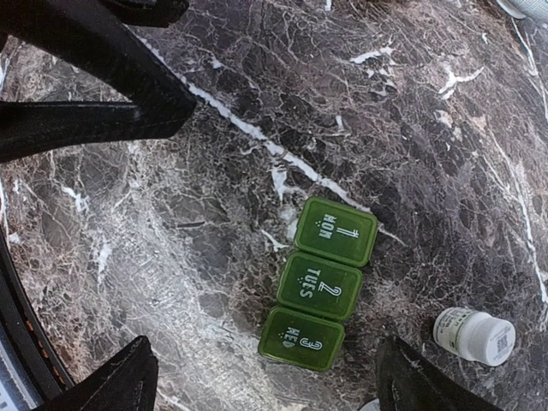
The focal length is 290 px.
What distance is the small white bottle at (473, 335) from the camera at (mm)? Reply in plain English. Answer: Seen from the camera, the small white bottle at (473, 335) lies at a depth of 120 millimetres.
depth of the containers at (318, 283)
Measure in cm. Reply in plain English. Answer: Measured from the camera, the containers at (318, 283) is 14.0 centimetres away.
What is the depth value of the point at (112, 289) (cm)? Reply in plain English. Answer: The point at (112, 289) has a depth from the camera of 16.5 centimetres.
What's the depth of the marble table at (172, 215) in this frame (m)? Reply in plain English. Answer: The distance between the lens and the marble table at (172, 215) is 0.172 metres.
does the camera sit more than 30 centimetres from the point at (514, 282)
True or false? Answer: false
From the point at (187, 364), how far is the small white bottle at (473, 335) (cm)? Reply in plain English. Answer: The distance of the point at (187, 364) from the small white bottle at (473, 335) is about 16.6 centimetres.
